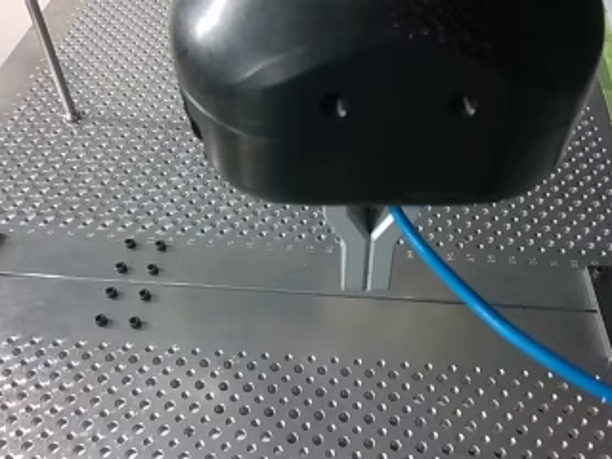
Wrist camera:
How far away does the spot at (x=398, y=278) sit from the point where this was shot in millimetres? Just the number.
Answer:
553
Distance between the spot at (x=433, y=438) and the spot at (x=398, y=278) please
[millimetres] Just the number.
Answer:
158
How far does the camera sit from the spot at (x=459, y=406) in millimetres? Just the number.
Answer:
464
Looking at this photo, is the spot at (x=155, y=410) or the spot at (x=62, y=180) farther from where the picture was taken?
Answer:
spot at (x=62, y=180)
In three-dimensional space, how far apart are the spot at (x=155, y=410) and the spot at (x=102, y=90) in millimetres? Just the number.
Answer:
454
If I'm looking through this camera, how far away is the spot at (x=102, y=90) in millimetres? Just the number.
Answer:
755
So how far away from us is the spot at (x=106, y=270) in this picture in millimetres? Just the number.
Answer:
559
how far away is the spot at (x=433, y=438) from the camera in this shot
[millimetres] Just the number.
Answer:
446
